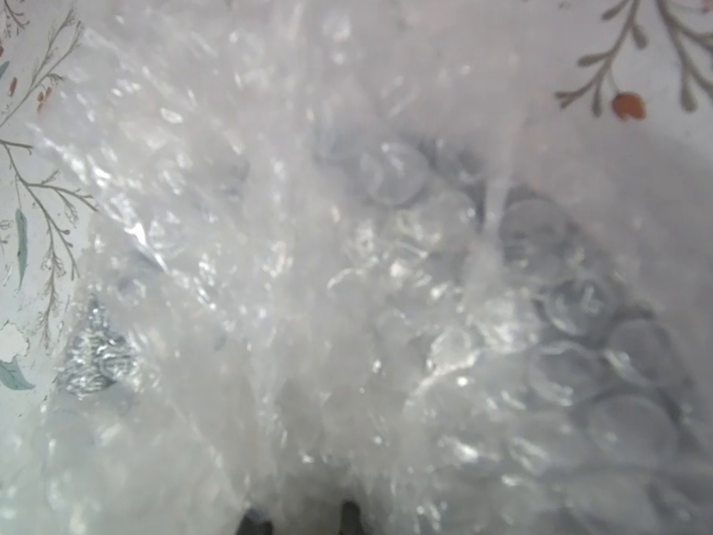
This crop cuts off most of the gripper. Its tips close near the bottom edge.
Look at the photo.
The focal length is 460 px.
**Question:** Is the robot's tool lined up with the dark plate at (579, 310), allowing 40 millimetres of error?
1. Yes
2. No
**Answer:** 2

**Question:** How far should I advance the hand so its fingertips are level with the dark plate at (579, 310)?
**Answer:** 1.5 centimetres

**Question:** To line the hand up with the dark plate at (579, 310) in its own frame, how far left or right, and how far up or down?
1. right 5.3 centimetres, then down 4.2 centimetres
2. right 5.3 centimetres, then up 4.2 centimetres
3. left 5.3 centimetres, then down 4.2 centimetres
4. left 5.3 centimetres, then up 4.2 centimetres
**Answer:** 2

